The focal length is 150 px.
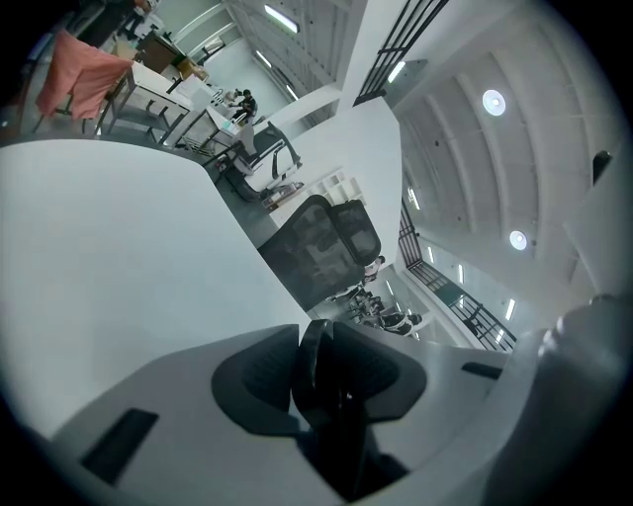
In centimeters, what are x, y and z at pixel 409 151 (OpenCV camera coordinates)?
(394.8, -401.8, 492.2)

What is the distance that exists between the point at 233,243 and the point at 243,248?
32 millimetres

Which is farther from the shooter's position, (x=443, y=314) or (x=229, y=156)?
(x=443, y=314)

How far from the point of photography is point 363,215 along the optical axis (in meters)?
0.707

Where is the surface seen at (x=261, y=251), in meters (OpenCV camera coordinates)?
(-0.237, 0.012, 0.657)

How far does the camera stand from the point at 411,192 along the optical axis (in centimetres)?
571.0

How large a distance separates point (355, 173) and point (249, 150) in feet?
7.692

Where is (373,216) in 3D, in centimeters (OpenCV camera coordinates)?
(146.2, -79.3, 351.8)

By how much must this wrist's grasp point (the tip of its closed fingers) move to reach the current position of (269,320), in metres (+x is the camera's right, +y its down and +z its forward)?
(-0.110, 0.112, 0.208)

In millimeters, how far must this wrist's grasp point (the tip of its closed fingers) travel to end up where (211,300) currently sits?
216

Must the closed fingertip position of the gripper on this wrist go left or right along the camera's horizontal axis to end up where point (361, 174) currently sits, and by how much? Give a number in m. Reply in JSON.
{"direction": "right", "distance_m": 1.081}

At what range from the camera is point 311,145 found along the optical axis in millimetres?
2939

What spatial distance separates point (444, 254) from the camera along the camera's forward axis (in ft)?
17.263

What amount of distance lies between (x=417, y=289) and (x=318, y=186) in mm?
4768

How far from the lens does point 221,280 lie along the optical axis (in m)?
0.262

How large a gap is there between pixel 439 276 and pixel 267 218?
19.714 ft

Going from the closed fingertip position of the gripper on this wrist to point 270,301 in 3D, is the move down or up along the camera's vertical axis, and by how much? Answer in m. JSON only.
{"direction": "down", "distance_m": 0.082}

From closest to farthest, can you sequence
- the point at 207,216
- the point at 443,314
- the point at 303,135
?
the point at 207,216, the point at 303,135, the point at 443,314

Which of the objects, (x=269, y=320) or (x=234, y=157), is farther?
(x=234, y=157)

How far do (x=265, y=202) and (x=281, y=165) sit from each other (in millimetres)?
988

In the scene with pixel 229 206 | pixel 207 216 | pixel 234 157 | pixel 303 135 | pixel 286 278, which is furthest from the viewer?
pixel 303 135

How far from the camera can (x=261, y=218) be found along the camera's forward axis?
2.483 metres

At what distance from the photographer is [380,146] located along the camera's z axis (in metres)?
2.957

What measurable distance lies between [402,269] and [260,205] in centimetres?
587.4

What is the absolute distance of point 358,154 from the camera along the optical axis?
9.884 ft

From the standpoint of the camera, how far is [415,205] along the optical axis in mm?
5874

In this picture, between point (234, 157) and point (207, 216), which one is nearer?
point (207, 216)
